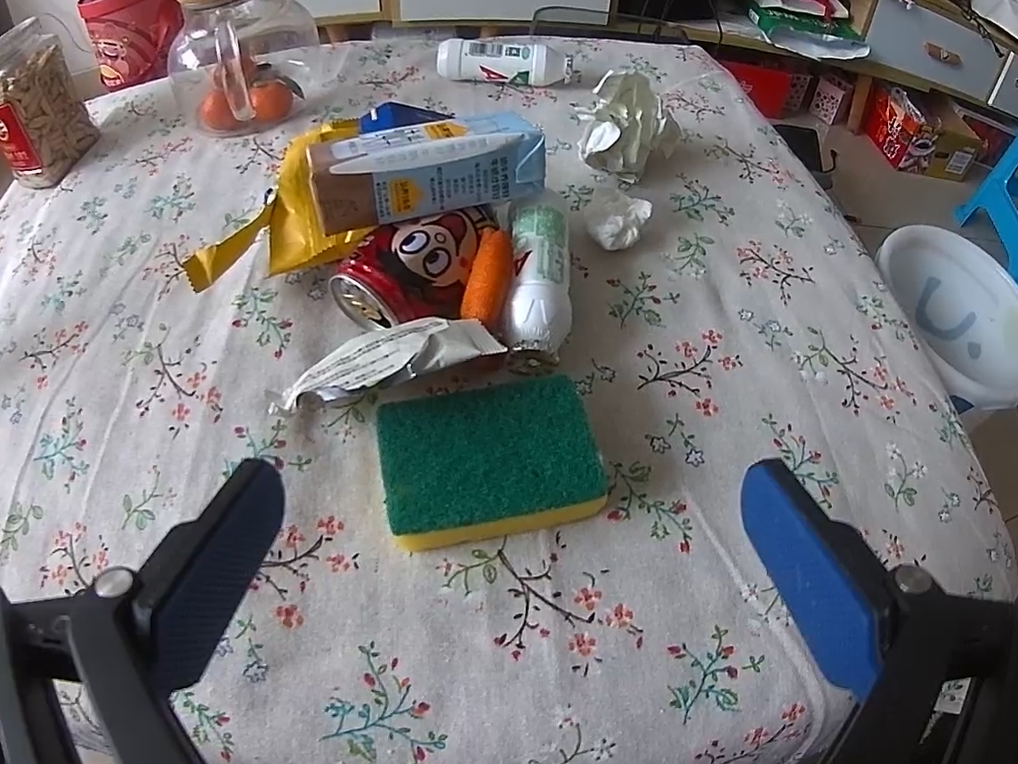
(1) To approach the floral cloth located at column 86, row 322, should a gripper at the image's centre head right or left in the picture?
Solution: left
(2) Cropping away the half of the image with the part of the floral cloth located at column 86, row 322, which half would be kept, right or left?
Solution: right
